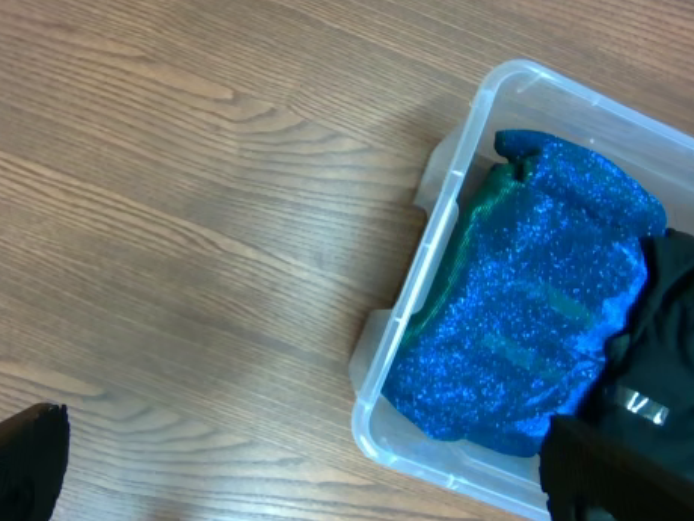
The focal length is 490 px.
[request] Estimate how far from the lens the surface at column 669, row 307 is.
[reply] From where the picture was taken, the surface at column 669, row 307 is about 35.1 centimetres away.
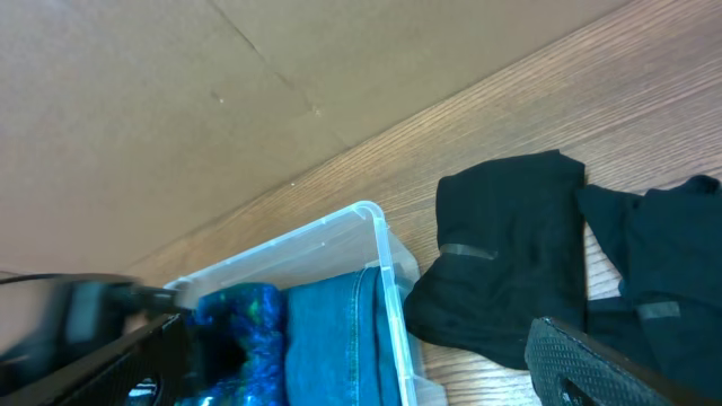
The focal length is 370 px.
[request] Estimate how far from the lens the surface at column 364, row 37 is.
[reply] From where the picture was taken, the surface at column 364, row 37 is about 49.3 centimetres away.
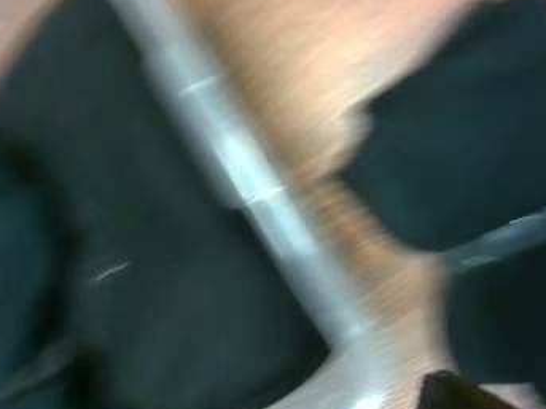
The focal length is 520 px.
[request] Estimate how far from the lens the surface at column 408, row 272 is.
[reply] From where the picture was taken, the surface at column 408, row 272 is about 31.0 centimetres away.
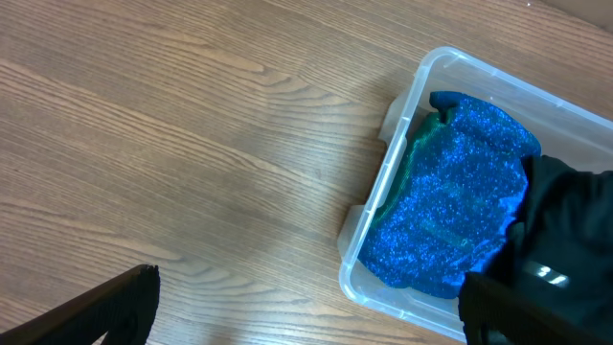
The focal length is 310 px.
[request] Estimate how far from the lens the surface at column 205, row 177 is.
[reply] From where the picture was taken, the surface at column 205, row 177 is about 42.6 centimetres away.
